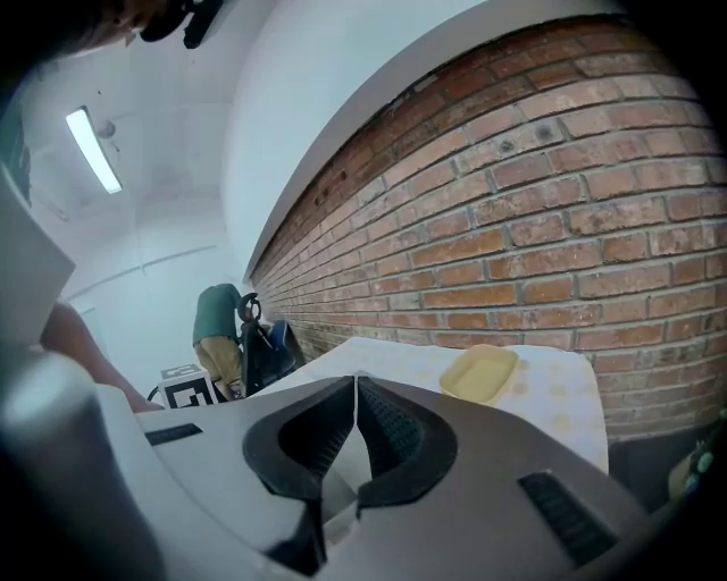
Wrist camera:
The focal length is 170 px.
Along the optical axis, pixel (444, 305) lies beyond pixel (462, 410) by 36.3cm.
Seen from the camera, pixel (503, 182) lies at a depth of 24.6cm.
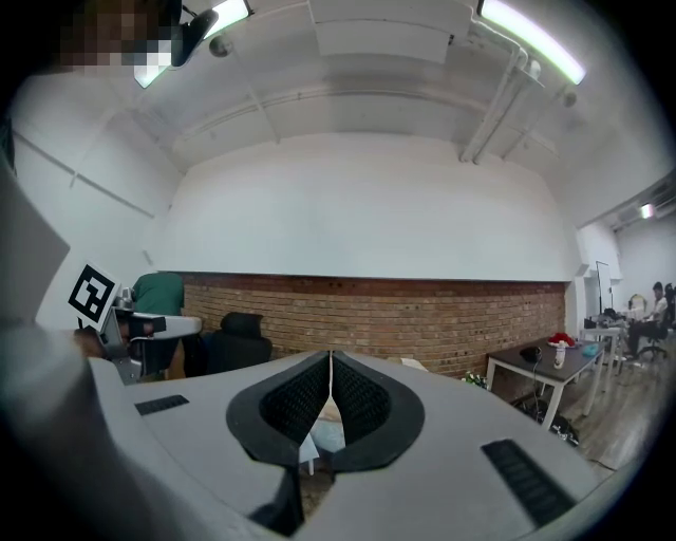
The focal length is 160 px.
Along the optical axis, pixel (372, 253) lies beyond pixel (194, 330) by 103.4cm.
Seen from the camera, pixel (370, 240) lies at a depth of 123.8cm.
